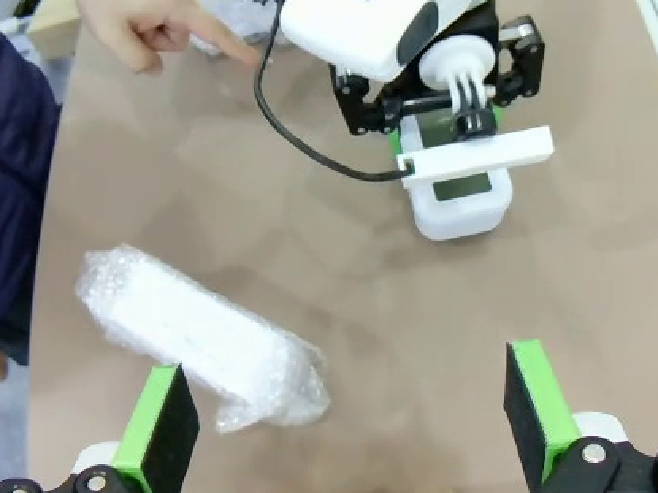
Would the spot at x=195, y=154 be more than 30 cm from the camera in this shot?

yes

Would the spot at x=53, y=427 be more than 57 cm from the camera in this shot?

no

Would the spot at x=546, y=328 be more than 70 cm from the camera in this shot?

no

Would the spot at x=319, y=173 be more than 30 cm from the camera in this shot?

yes

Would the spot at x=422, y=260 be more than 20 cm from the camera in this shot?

yes

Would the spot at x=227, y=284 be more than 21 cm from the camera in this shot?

yes

